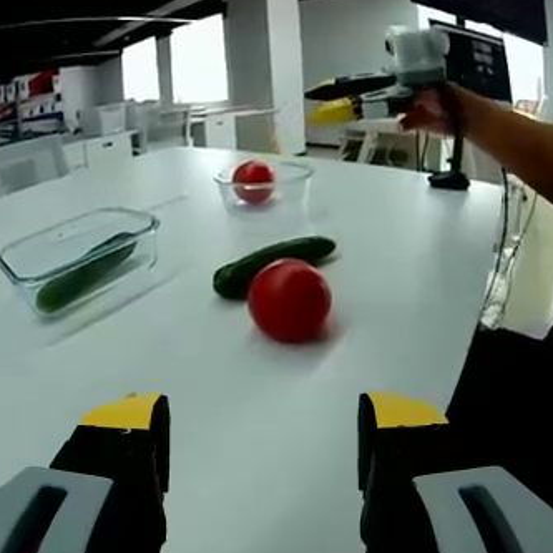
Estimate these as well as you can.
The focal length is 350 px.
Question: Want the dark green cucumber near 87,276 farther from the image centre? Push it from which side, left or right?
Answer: right

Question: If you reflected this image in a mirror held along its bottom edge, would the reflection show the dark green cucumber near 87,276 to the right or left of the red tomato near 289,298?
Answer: left

